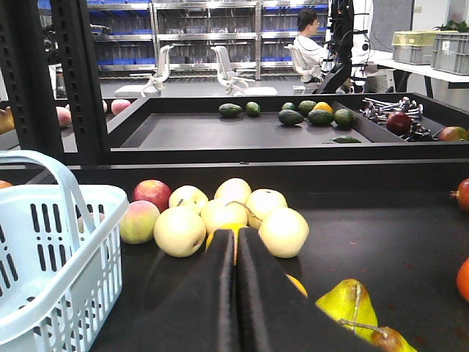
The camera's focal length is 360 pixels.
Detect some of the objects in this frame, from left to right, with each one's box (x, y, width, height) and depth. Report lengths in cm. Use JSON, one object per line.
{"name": "white plastic basket", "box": [0, 150, 128, 202], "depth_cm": 32.3}
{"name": "red apple", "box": [133, 180, 39, 33], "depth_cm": 71.6}
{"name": "pale yellow apple", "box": [153, 207, 53, 50], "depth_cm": 58.0}
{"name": "pale yellow apple", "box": [169, 185, 40, 29], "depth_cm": 68.0}
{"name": "pale yellow apple", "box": [200, 199, 48, 35], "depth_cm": 62.4}
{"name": "pale yellow apple", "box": [214, 178, 37, 26], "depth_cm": 70.1}
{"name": "green avocado", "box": [218, 103, 25, 14], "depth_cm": 147.8}
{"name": "pale yellow apple", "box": [245, 188, 42, 41], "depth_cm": 65.7}
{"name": "pale yellow apple", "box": [259, 208, 50, 50], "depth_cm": 57.1}
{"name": "orange fruit", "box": [313, 102, 20, 11], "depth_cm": 139.1}
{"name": "yellow-green pear", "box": [316, 279, 61, 63], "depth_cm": 40.1}
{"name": "red apple", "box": [385, 111, 27, 25], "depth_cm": 118.3}
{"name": "gray plastic crate", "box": [431, 33, 38, 43], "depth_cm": 207.6}
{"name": "orange fruit", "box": [457, 258, 12, 44], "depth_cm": 48.0}

